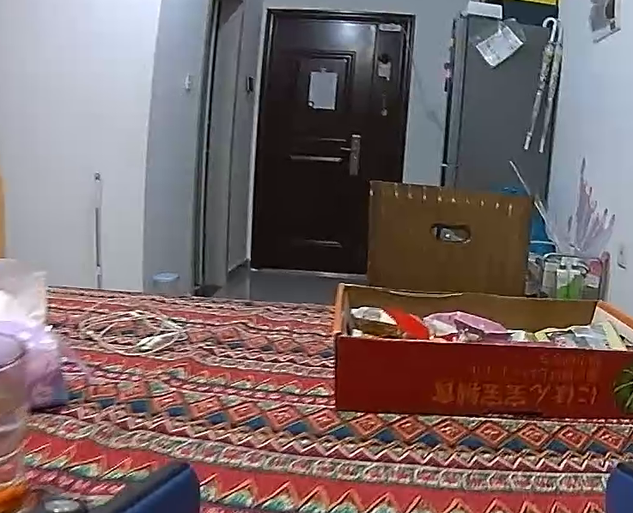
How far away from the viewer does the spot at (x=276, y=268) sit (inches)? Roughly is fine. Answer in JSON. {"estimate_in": 206}
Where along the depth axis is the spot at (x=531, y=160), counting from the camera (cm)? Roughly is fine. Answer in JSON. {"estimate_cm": 322}
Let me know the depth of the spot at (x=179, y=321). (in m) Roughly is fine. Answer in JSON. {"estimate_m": 0.82}
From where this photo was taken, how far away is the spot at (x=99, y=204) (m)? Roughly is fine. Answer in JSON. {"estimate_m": 3.03}
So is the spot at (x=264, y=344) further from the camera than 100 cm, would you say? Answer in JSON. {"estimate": false}
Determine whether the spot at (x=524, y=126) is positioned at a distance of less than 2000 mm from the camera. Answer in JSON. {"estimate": false}
